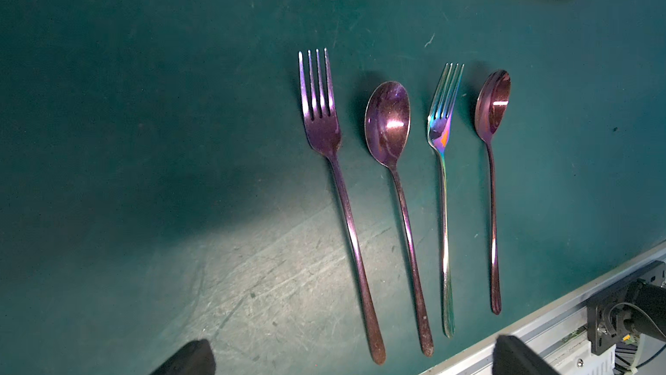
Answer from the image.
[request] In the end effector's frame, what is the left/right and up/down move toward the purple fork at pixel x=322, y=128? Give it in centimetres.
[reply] left 2.1 centimetres / up 2.3 centimetres
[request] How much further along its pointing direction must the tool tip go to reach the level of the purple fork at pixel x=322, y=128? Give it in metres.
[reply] approx. 0.118 metres
